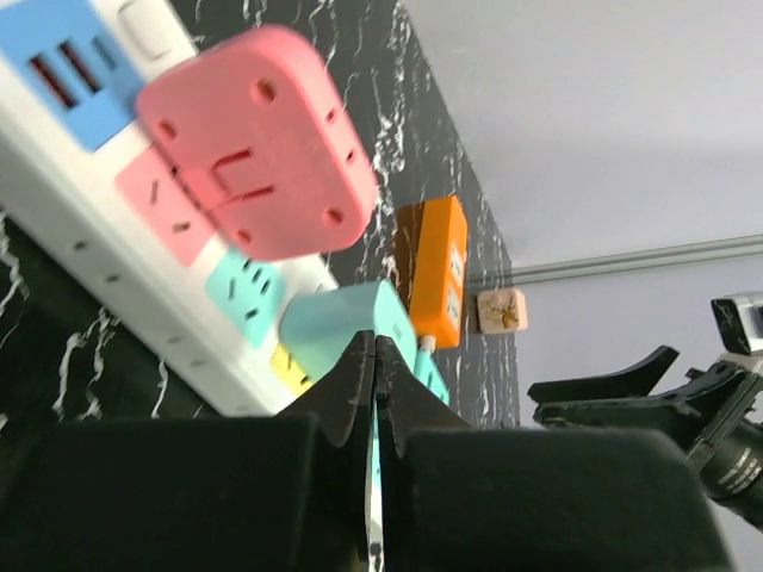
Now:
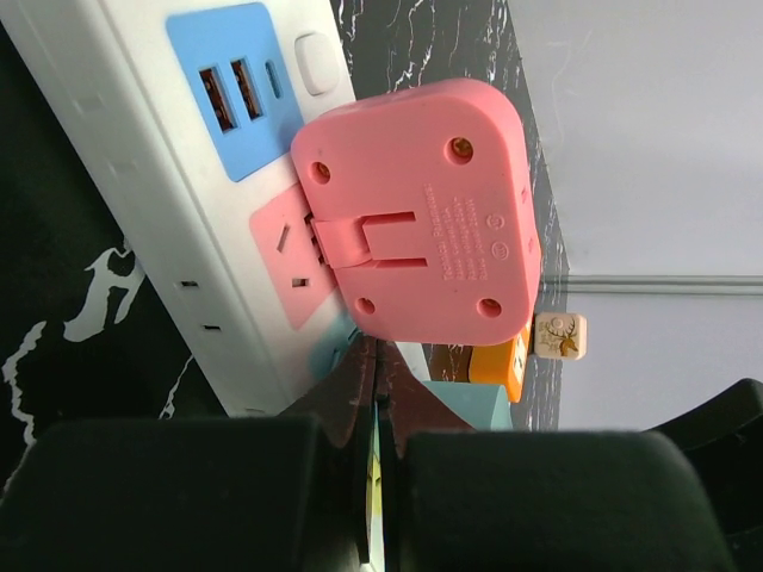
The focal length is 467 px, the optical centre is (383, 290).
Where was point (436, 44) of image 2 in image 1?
[339, 44]
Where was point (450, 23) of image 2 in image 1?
[351, 28]
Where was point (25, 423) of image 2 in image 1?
[9, 265]
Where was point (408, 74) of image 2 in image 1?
hidden
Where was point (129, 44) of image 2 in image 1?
out of view
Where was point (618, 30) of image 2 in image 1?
[506, 34]
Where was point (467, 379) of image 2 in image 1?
hidden
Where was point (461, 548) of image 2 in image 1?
on the gripper
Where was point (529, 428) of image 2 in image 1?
[485, 400]
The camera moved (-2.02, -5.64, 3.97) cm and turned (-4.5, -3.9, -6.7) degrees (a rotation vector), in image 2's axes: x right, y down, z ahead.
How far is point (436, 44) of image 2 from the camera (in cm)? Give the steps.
Match in image 1: (339, 44)
Lens distortion: small
Corrected for the turn = (339, 44) rotated by (4.5, 3.9, 6.7) degrees = (402, -6)
Disparity in y = -6 − 44 = -50 px
Pixels from centre = -6 − 290 = -296 px
Depth = (focal length × move down − pixels from centre × move ahead) ÷ disparity = (467 × (-5.64) − (-296) × 3.97) ÷ (-50) = (-2633.88 − (-1175.12)) ÷ (-50) = -1458.76 ÷ (-50) = 29.2 cm
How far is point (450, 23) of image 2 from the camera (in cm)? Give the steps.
Match in image 1: (351, 28)
Lens distortion: small
Corrected for the turn = (351, 28) rotated by (4.5, 3.9, 6.7) degrees = (416, -23)
Disparity in y = -23 − 23 = -46 px
Pixels from centre = -23 − 290 = -313 px
Depth = (focal length × move down − pixels from centre × move ahead) ÷ disparity = (467 × (-5.64) − (-313) × 3.97) ÷ (-46) = (-2633.88 − (-1242.61)) ÷ (-46) = -1391.27 ÷ (-46) = 30.2 cm
